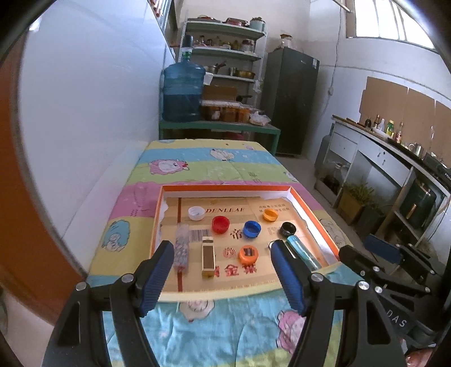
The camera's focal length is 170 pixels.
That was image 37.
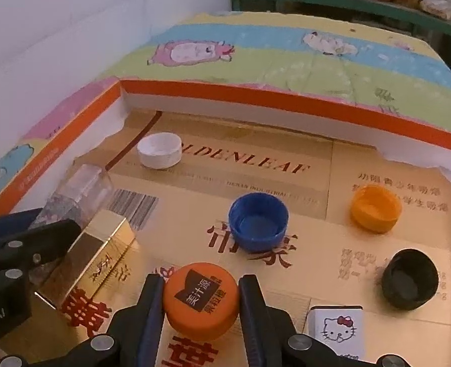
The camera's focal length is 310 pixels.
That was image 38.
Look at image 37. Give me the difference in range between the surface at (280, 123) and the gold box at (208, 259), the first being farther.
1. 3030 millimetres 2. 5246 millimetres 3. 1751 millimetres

3.

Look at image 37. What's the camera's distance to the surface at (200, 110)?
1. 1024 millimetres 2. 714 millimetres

1.

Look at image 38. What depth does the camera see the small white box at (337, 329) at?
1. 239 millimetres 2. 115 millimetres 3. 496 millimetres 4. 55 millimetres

2.

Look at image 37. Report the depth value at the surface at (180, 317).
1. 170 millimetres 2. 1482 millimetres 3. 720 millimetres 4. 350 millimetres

1.

